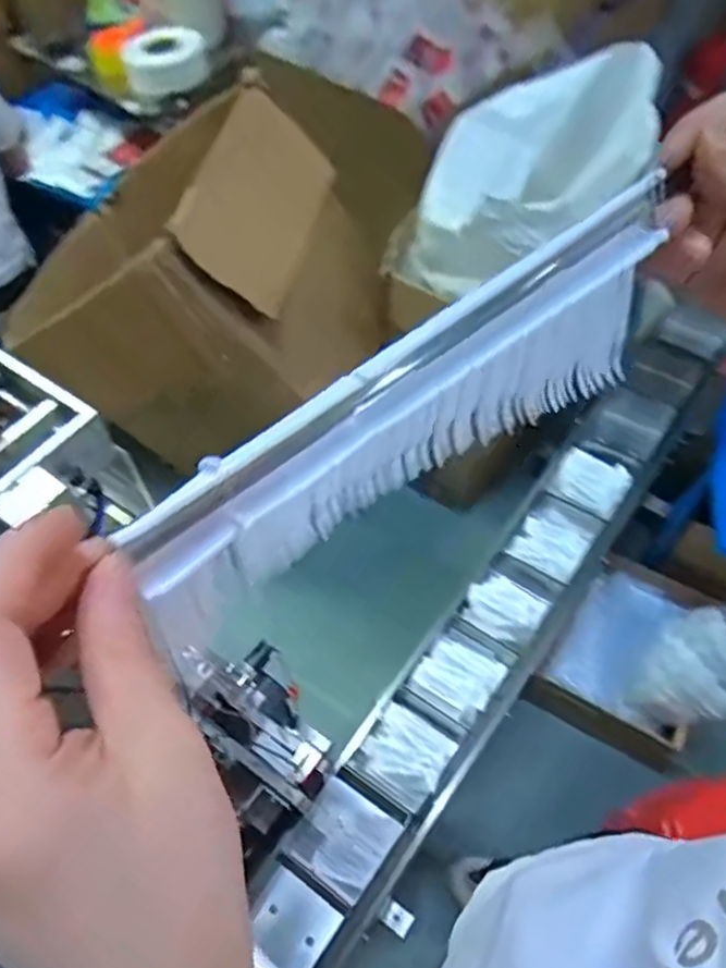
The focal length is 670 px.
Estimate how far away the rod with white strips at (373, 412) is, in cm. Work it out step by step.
Edges: (140, 589), (663, 239)
True size: about 22.7 cm
Size in the image = sqrt((663 - 140)^2 + (589 - 239)^2) = 629 px
Depth = focal length * true size / size in the image = 670 * 22.7 / 629 = 24.2 cm
